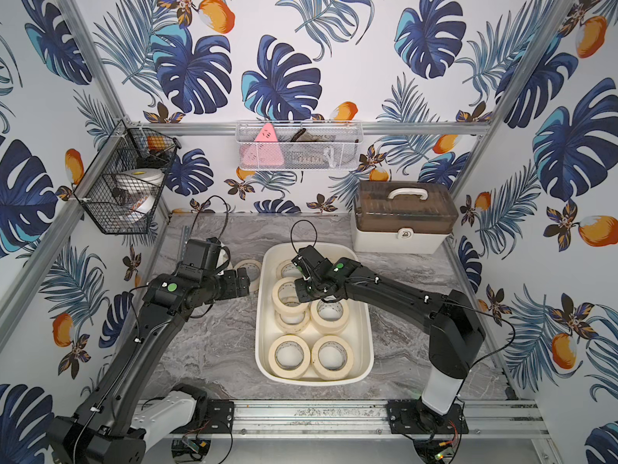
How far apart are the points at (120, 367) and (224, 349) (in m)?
0.483
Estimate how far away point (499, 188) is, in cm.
92.9
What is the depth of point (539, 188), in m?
0.773
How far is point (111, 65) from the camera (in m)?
0.814
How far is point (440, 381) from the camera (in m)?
0.568
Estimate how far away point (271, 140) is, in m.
0.915
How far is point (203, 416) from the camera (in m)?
0.690
